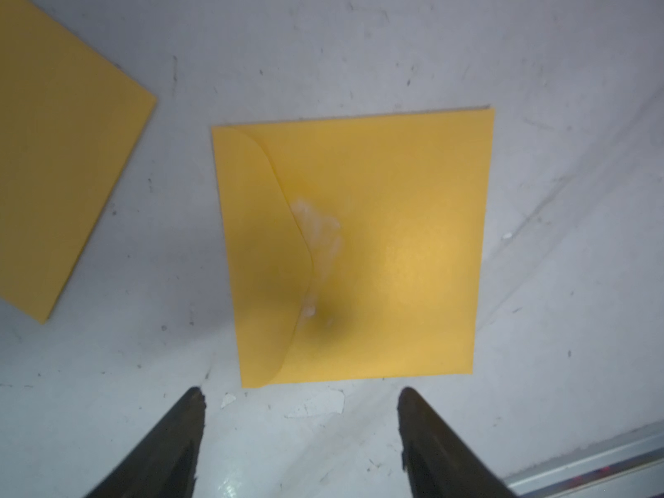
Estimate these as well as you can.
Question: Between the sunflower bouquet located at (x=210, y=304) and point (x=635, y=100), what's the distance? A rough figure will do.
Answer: not in the image

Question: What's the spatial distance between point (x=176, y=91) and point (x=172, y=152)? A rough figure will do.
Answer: 2 cm

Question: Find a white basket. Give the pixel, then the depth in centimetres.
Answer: no white basket in view

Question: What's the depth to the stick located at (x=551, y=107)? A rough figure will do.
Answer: stick not found

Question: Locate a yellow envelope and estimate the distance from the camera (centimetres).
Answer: (x=352, y=250), 12 cm

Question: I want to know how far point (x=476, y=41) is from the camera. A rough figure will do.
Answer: 11 cm

